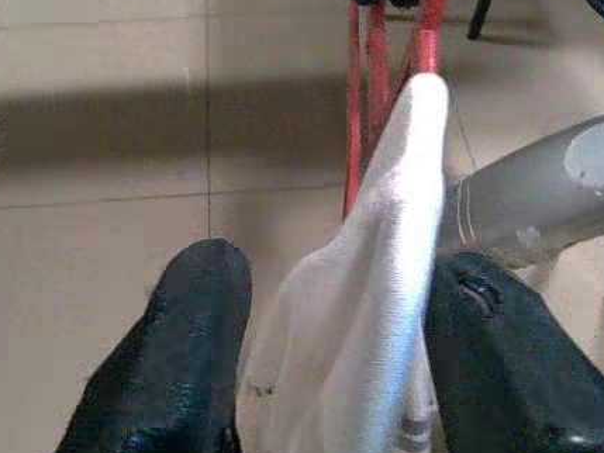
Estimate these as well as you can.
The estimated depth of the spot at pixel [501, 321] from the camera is 7.2 cm.
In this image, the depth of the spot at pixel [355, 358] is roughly 8.2 cm.
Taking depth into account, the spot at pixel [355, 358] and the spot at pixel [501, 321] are 2.1 cm apart.
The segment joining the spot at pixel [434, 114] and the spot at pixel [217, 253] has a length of 4.4 cm.
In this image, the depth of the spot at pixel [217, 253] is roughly 9.0 cm.
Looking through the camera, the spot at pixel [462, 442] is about 7.5 cm away.
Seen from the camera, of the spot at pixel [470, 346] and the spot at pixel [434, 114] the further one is the spot at pixel [434, 114].
